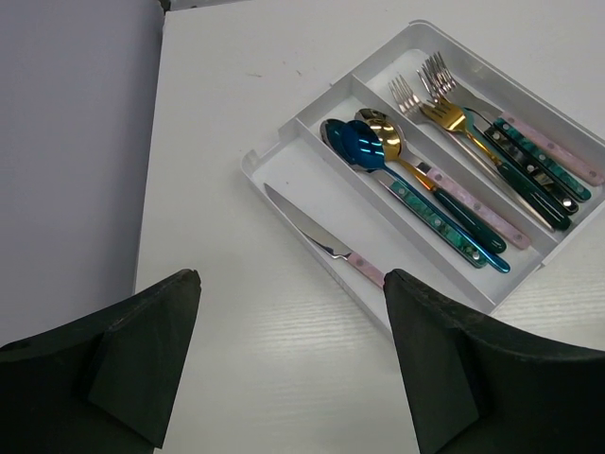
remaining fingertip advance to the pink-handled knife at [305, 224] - 16.0 cm
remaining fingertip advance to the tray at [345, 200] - 18.2 cm
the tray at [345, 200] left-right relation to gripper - right
